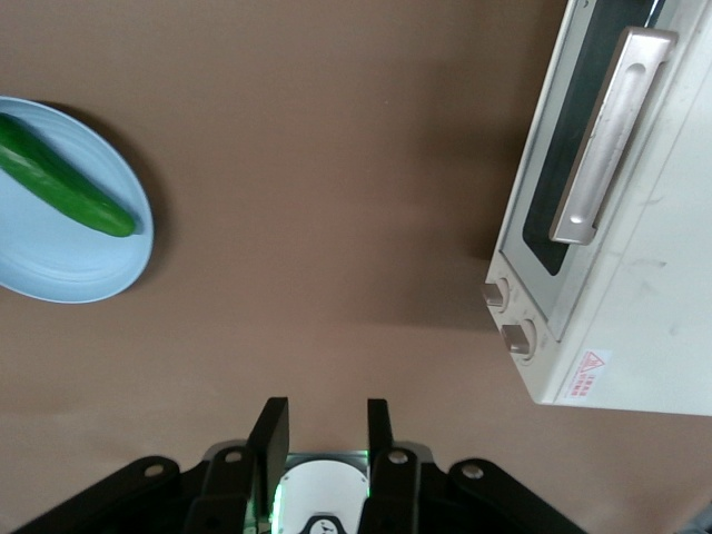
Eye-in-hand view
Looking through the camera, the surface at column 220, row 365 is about 23.1 in away.
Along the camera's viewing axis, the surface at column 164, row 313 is 21.3 in out.
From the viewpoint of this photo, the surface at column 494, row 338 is 22.9 in away.
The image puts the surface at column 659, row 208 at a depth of 10.6 in.
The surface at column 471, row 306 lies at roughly 21.8 in from the camera.
